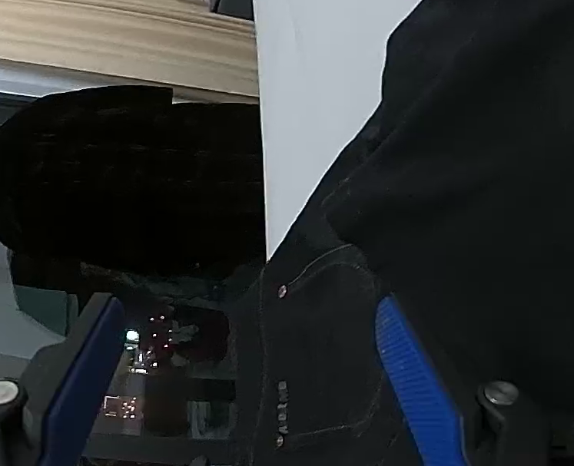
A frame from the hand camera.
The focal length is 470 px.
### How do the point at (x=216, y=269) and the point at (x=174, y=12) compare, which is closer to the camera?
The point at (x=216, y=269) is closest.

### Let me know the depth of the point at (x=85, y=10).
It's 1.72 m away.

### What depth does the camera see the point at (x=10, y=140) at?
Approximately 1.06 m.

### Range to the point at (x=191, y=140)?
Depth: 1.23 m.

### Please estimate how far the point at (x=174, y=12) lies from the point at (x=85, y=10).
roughly 0.39 m

